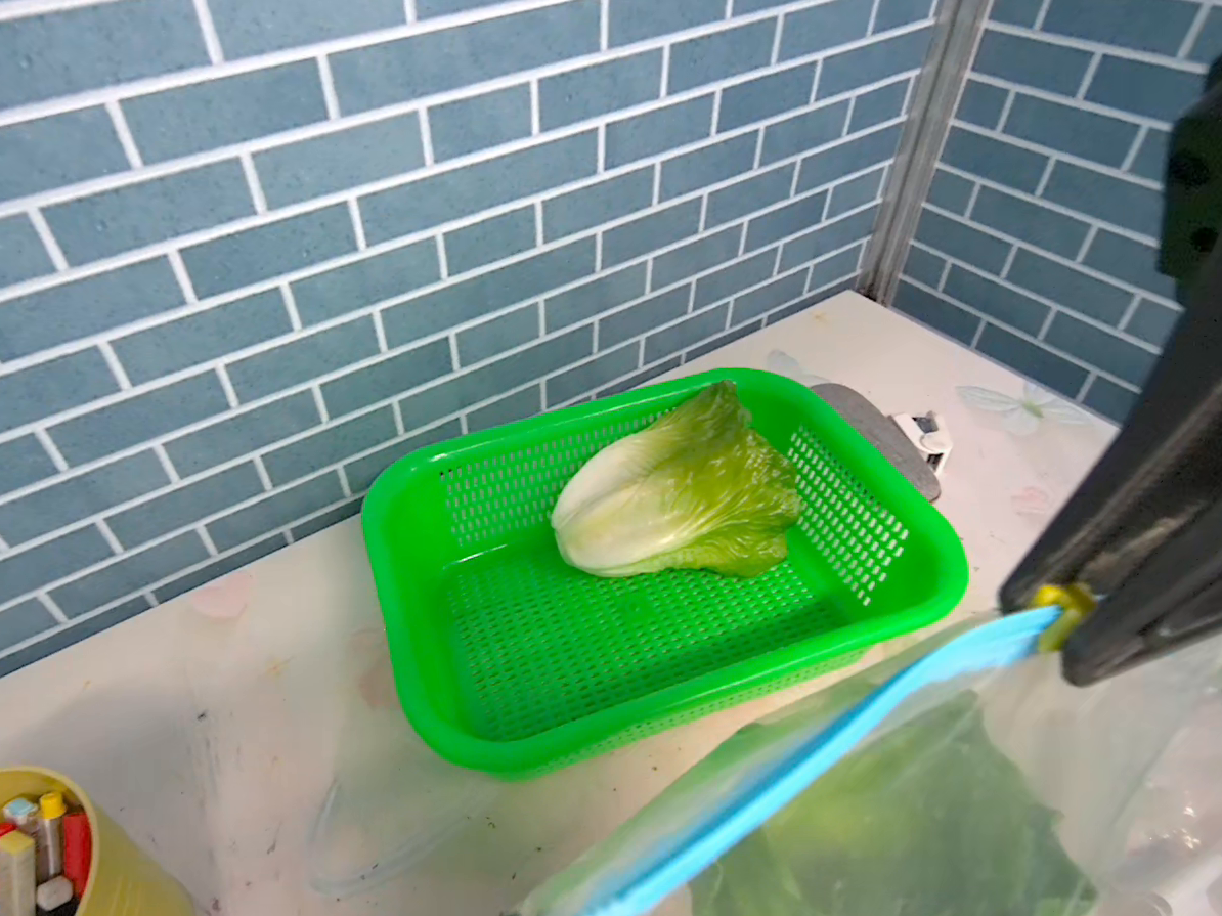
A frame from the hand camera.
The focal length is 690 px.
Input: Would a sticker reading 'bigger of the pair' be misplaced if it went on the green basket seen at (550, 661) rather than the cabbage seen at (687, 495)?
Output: no
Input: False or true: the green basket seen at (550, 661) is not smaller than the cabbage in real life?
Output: true
